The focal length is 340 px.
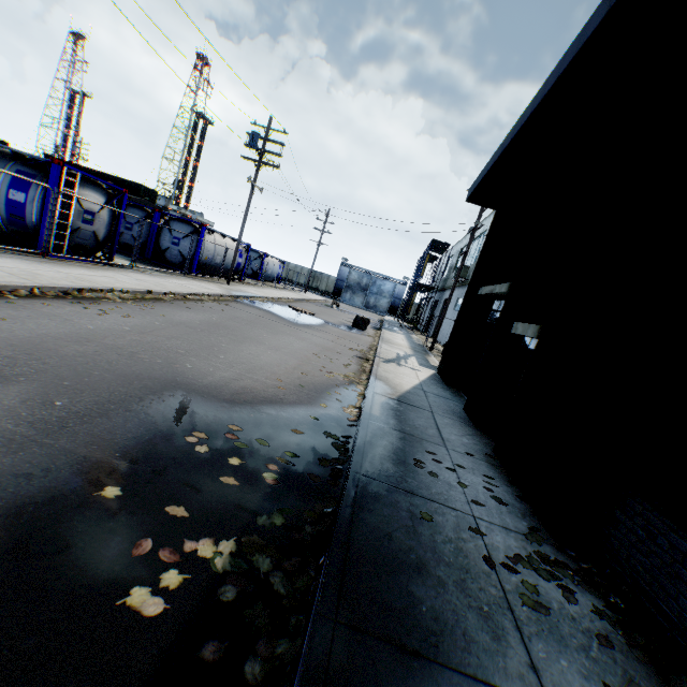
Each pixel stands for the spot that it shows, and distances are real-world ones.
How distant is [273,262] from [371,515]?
37.7 m

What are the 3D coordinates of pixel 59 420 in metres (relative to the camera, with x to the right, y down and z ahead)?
(-2.91, 0.79, 3.52)

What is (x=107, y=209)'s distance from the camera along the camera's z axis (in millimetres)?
12992

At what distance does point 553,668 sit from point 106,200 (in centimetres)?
1654

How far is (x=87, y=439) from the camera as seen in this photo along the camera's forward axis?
3.36 meters

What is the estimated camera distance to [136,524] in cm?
260

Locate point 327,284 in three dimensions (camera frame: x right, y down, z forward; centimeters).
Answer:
(-264, -991, 5819)

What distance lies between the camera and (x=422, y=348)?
2067cm

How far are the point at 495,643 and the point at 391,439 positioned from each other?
2.99 metres

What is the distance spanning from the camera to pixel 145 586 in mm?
2160

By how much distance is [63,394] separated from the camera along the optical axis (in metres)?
4.00

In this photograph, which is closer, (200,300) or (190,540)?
(190,540)

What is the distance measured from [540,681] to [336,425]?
3807 mm

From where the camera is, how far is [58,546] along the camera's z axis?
224 cm

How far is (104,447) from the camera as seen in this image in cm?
333

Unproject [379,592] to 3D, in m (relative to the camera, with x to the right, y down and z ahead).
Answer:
(0.26, 1.76, 2.44)

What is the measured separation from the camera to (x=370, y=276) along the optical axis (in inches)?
2248

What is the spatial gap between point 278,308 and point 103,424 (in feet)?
51.7

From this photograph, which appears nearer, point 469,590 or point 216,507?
point 469,590

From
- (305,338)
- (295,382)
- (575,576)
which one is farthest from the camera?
(305,338)

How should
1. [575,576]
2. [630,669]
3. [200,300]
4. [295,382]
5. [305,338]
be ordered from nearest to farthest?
[630,669] → [575,576] → [295,382] → [305,338] → [200,300]

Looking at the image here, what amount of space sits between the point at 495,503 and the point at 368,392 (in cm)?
357

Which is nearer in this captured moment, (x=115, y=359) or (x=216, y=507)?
(x=216, y=507)
